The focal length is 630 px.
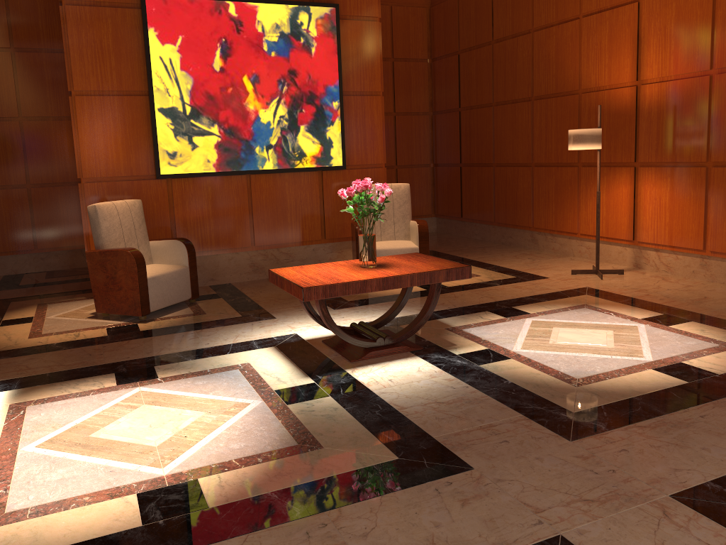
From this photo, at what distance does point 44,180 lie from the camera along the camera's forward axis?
25.3 ft

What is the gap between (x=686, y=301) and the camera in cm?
510

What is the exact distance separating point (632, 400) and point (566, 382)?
0.37 metres

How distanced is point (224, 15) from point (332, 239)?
101 inches

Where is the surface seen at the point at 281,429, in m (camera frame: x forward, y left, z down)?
(3.00, 0.39, 0.87)

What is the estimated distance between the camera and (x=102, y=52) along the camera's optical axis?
5834mm

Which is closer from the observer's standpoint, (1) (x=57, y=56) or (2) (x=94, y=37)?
(2) (x=94, y=37)

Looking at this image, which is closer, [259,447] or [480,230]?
[259,447]

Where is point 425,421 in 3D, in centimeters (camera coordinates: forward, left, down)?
(302, -30, 84)

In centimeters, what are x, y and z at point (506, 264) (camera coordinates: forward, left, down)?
(705, -161, 19)

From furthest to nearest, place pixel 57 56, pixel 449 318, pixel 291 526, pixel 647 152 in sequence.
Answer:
pixel 57 56 → pixel 647 152 → pixel 449 318 → pixel 291 526

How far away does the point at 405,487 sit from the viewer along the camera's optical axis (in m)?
2.44

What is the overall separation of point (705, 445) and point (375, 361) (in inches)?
73.7

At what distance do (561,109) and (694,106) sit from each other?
1.74 m

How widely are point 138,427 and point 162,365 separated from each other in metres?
0.97

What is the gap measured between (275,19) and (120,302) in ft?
10.6

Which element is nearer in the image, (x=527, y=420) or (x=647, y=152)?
(x=527, y=420)

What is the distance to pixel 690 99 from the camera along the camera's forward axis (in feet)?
18.8

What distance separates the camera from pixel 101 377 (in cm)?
385

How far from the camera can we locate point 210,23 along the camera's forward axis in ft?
20.1

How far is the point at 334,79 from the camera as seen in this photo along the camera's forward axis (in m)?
6.73

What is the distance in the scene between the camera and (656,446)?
2.68 m

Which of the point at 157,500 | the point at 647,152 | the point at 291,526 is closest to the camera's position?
the point at 291,526
